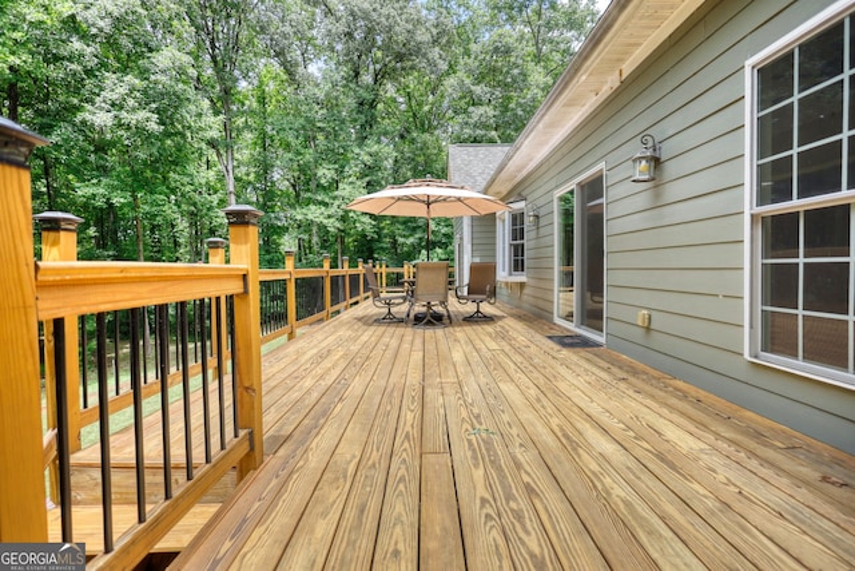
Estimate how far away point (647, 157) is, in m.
3.178
